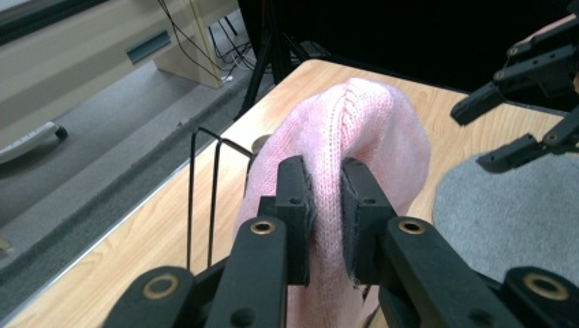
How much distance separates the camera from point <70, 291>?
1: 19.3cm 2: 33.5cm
2
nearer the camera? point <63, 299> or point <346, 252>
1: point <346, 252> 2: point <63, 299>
1
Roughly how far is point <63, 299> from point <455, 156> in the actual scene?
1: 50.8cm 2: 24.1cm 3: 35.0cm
1
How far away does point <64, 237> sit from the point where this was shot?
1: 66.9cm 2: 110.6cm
2
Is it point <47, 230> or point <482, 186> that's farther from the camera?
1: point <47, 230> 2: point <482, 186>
1
